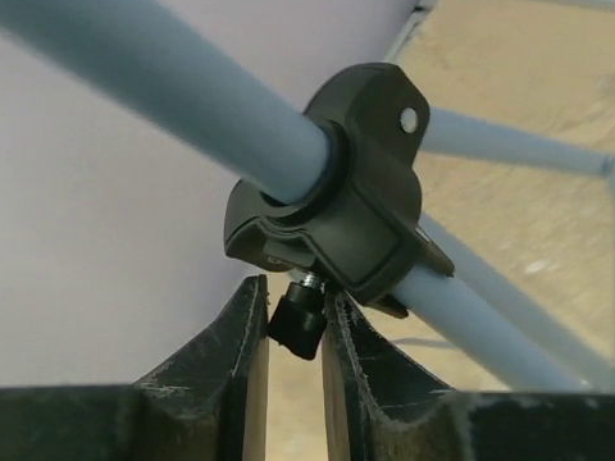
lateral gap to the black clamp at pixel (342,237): 1.0 centimetres to the right
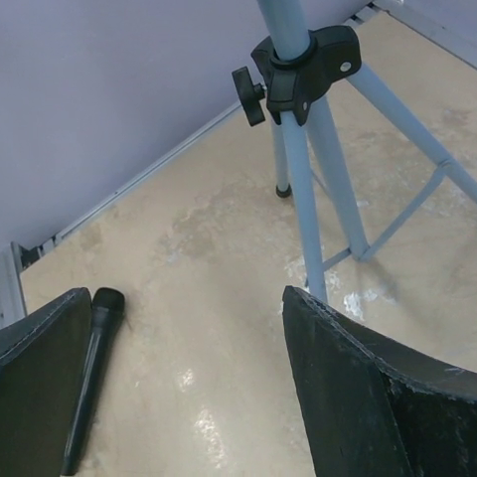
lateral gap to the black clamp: 6.2 centimetres to the right
